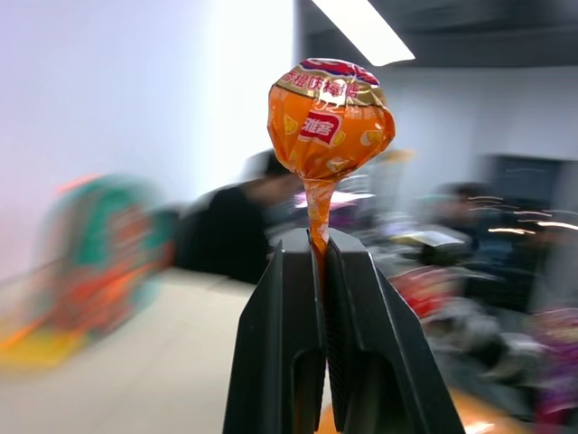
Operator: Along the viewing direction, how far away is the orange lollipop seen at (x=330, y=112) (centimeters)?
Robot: Roughly 8.8 cm from the viewpoint.
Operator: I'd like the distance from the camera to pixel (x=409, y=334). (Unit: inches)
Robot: Roughly 2.4 in from the viewpoint.
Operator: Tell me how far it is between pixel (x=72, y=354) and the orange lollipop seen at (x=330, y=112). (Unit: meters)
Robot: 0.452 m
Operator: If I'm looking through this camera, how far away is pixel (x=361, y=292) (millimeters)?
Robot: Estimated at 68 mm.
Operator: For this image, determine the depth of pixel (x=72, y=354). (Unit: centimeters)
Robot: Close to 40.7 cm.
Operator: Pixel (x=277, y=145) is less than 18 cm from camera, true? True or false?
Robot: true
